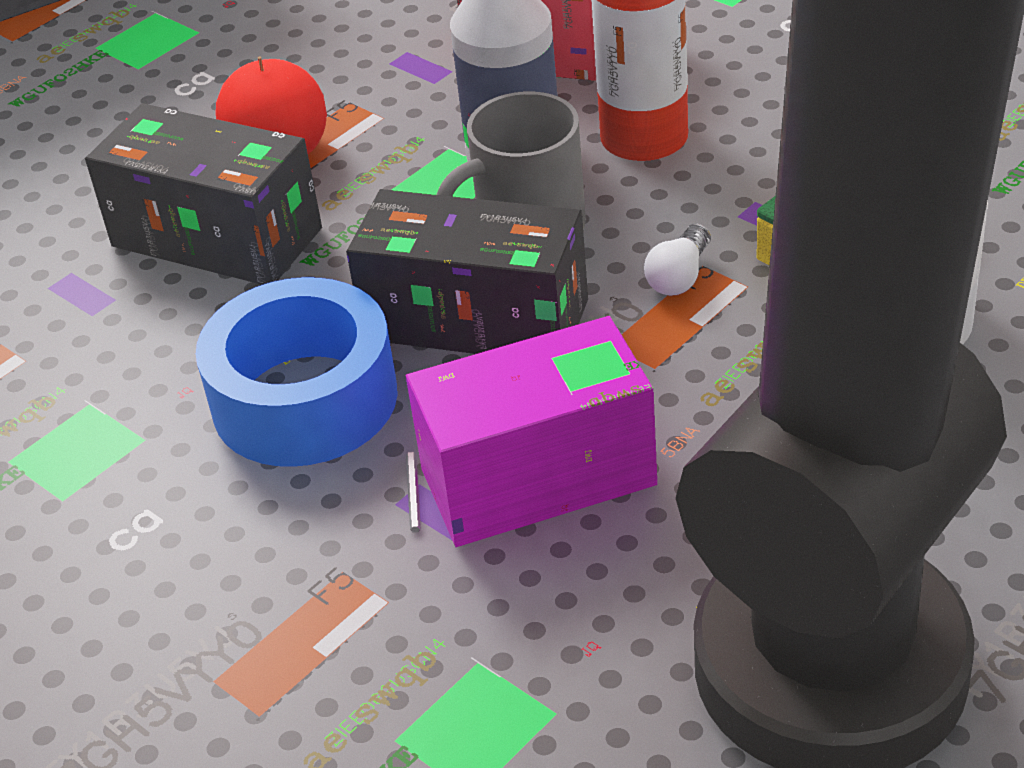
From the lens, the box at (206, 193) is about 109.4 cm away.
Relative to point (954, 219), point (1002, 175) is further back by 51.4 cm.
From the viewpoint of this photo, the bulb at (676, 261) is 106.6 cm away.
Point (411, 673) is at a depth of 89.3 cm.
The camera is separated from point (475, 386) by 93.5 cm.
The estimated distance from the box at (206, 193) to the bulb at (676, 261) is 29.1 cm.
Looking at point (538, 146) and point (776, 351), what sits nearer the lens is point (776, 351).
